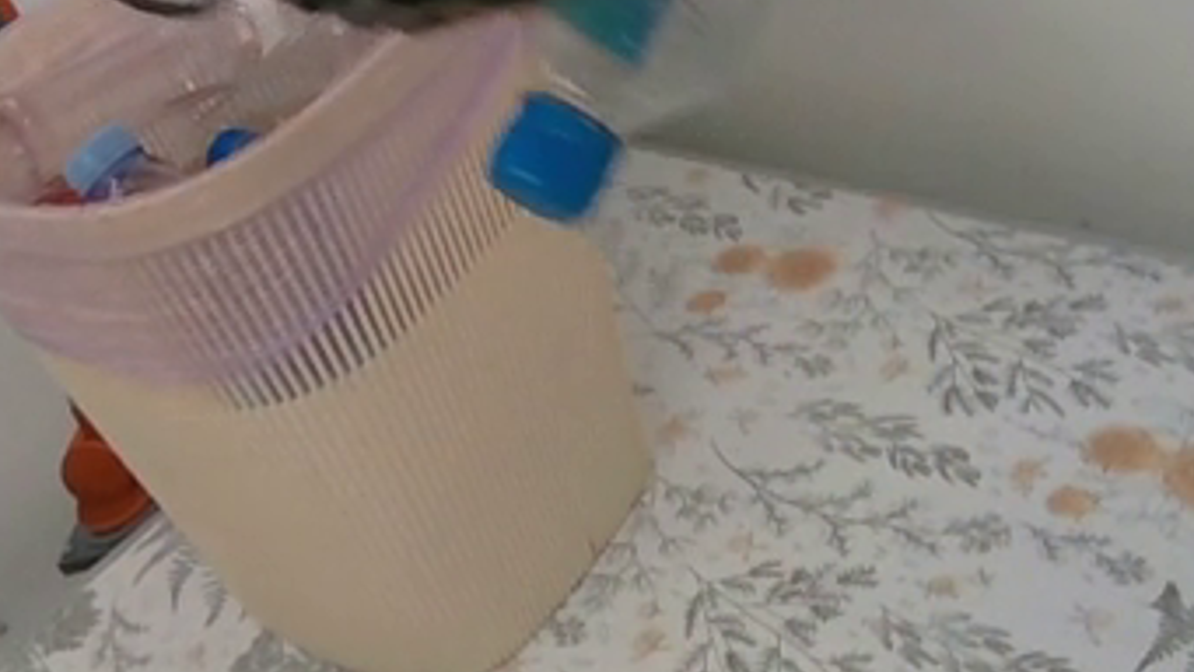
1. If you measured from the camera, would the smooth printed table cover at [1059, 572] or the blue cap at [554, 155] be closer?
The blue cap is in front.
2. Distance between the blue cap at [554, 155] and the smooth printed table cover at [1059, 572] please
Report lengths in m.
Somewhere around 0.369 m.
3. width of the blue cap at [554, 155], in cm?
About 2.7 cm, judging by the image.
